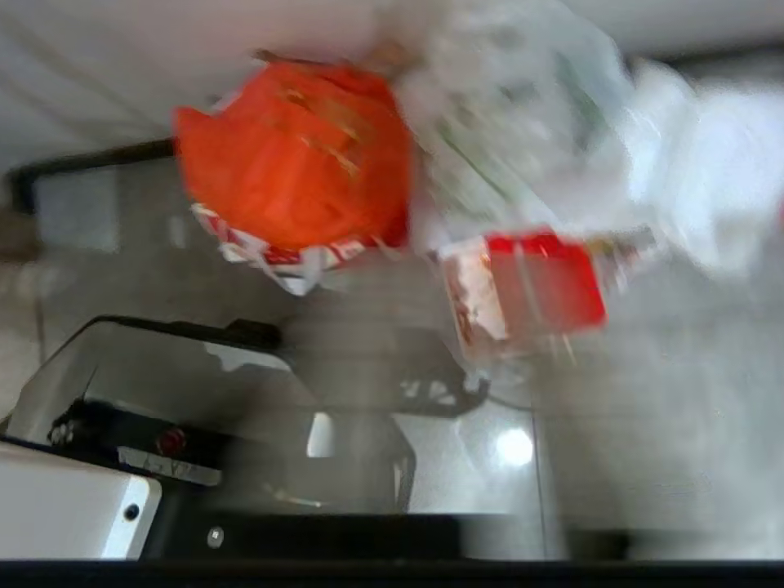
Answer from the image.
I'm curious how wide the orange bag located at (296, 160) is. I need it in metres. around 0.246 metres
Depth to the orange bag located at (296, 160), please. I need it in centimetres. around 53.9 centimetres
